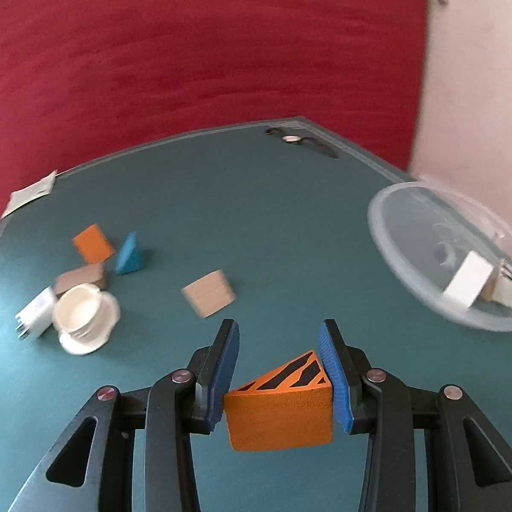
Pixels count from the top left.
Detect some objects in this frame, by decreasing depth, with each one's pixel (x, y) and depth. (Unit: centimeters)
- orange block: [91, 243], 23.0 cm
- blue triangular block: [129, 259], 21.9 cm
- brown wooden block: [94, 274], 20.6 cm
- brown wooden block: [208, 294], 20.1 cm
- white paper: [468, 281], 19.6 cm
- white saucer: [108, 312], 18.7 cm
- white cup: [74, 314], 16.8 cm
- orange block: [289, 406], 7.8 cm

